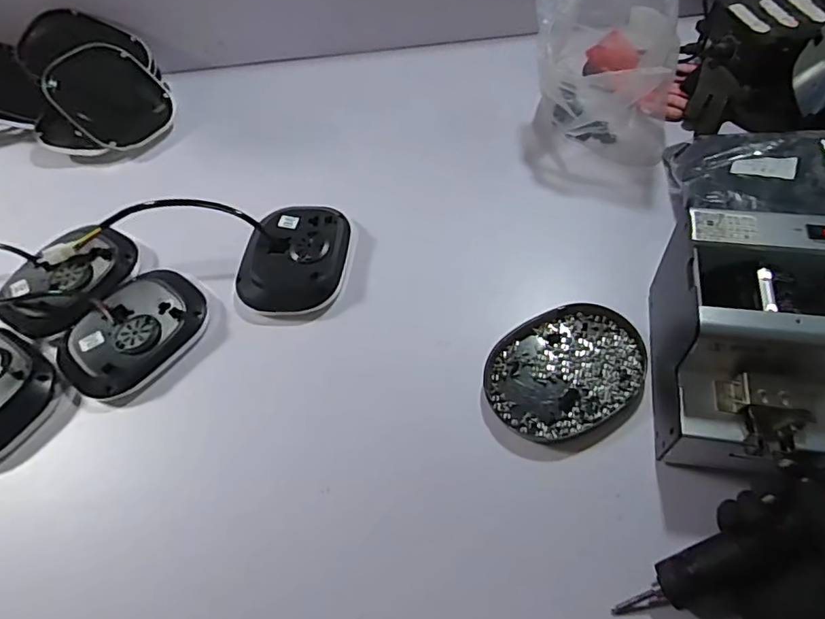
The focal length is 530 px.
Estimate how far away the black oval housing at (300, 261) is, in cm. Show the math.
Endpoints: (240, 263), (347, 262)
Actual size ≈ 12.0 cm
Apparent size = sqrt((347 - 240)^2 + (263 - 262)^2) = 107 px
Distance = focal length * actual size / apparent size = 530 * 12.0 / 107 = 59.4 cm
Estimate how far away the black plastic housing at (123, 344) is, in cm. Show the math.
Endpoints: (72, 387), (195, 284)
Actual size ≈ 16.9 cm
Apparent size = sqrt((195 - 72)^2 + (387 - 284)^2) = 160 px
Distance = focal length * actual size / apparent size = 530 * 16.9 / 160 = 56.0 cm
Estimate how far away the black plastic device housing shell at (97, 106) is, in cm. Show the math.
Endpoints: (42, 111), (175, 111)
Actual size ≈ 18.0 cm
Apparent size = 175 - 42 = 133 px
Distance = focal length * actual size / apparent size = 530 * 18.0 / 133 = 71.7 cm
